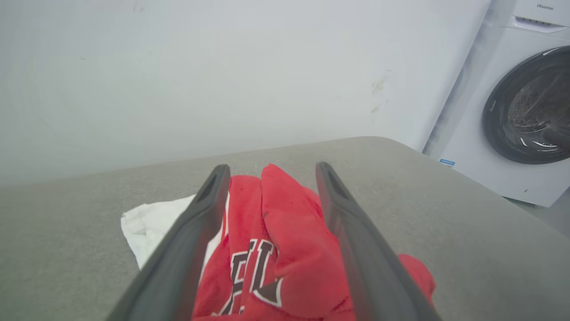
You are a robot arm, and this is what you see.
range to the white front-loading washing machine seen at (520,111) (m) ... 0.809
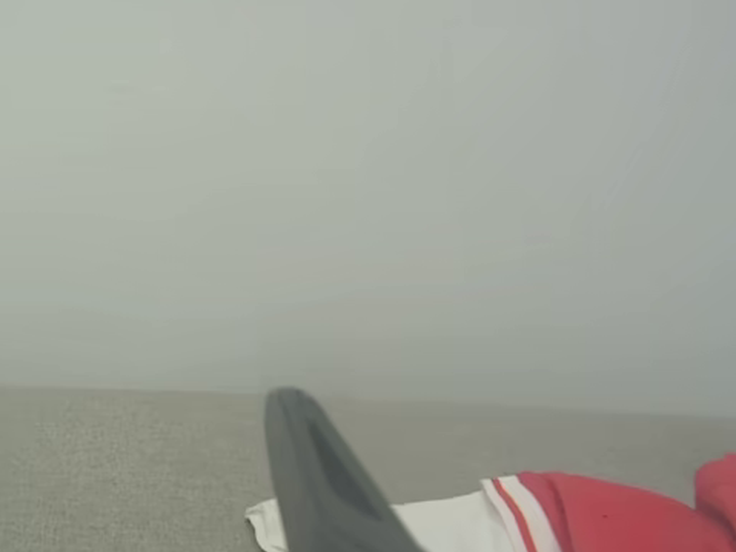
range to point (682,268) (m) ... 0.706
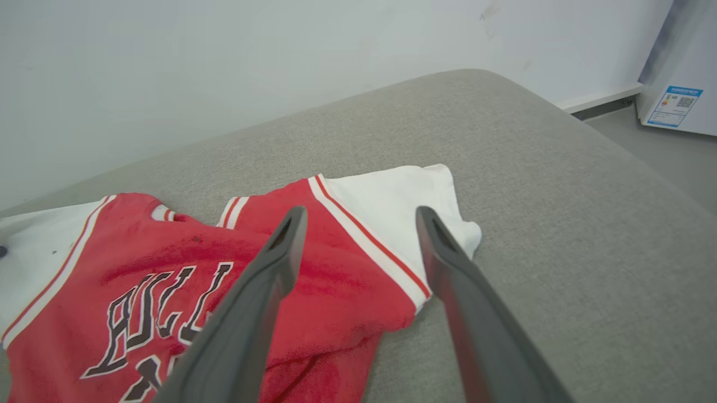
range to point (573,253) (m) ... 0.188
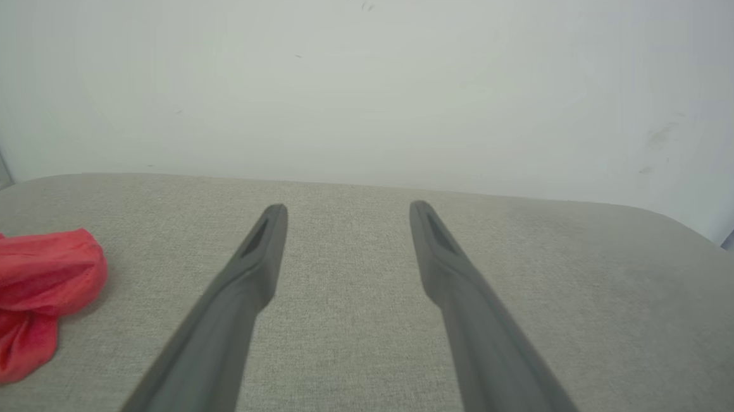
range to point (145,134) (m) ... 0.545
